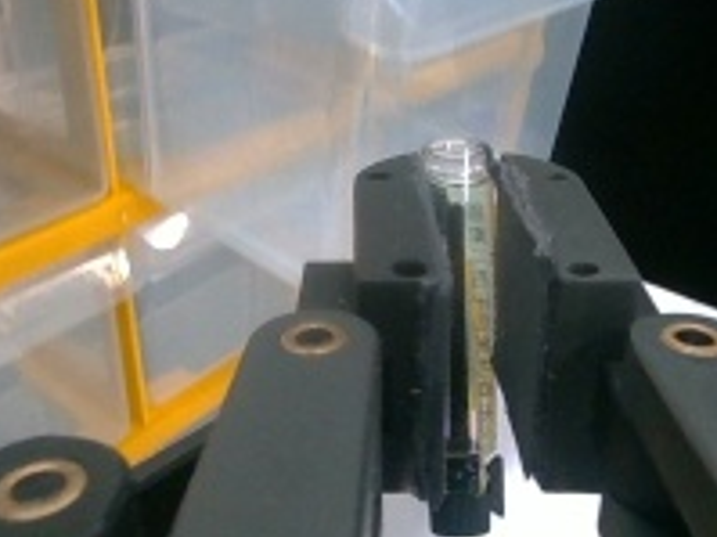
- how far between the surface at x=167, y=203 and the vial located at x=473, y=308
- Around 14.4 centimetres.
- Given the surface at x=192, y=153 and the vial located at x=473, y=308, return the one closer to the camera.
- The vial located at x=473, y=308, it seems.
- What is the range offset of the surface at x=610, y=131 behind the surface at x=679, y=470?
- by 99.7 centimetres
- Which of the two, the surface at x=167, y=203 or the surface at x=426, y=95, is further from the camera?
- Probably the surface at x=167, y=203.
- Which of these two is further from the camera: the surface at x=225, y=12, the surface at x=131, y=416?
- It's the surface at x=131, y=416.
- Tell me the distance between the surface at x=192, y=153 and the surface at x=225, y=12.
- approx 4.3 centimetres
